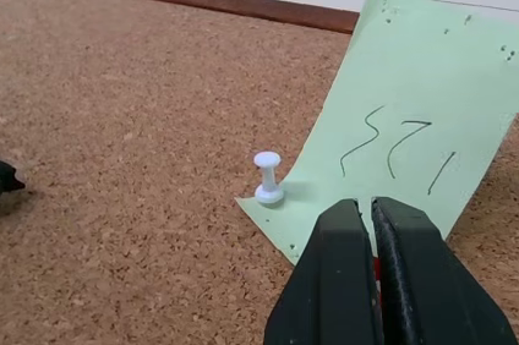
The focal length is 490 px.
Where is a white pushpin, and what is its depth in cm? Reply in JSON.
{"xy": [267, 178], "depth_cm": 12.5}
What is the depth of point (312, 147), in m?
0.134
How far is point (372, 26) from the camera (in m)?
0.129
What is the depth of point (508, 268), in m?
0.109
